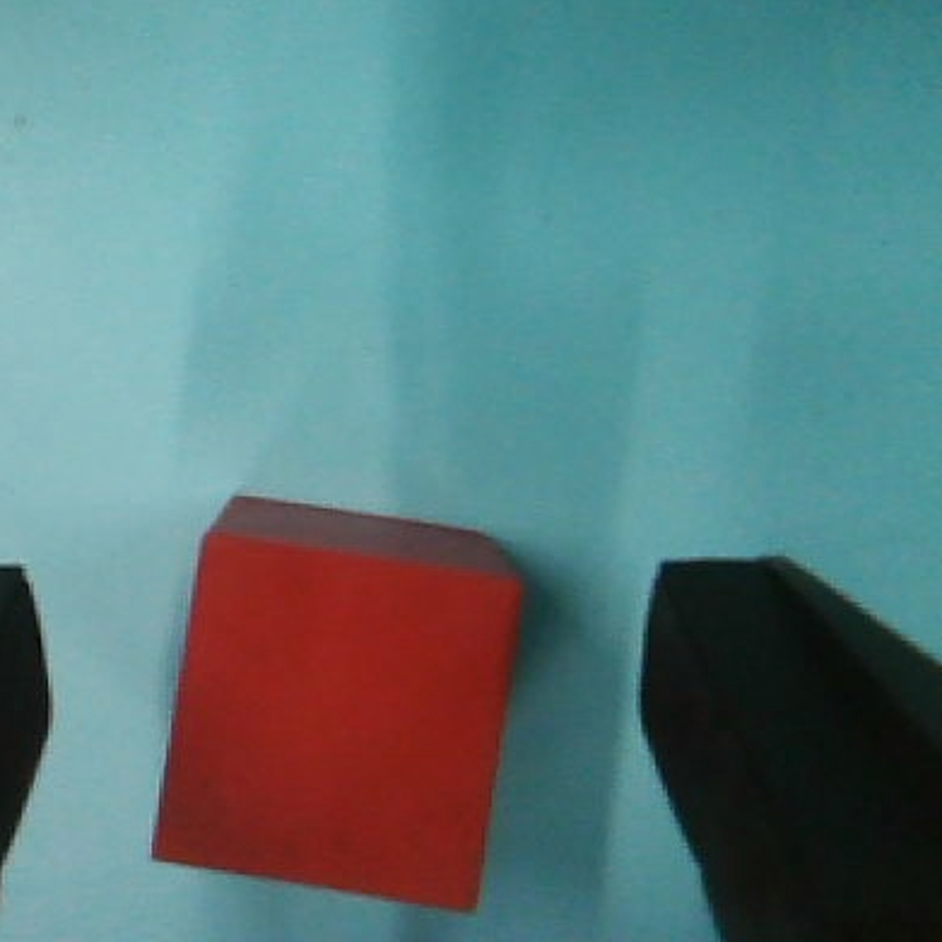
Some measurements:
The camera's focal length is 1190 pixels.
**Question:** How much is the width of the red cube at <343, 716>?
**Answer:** 3.9 centimeters

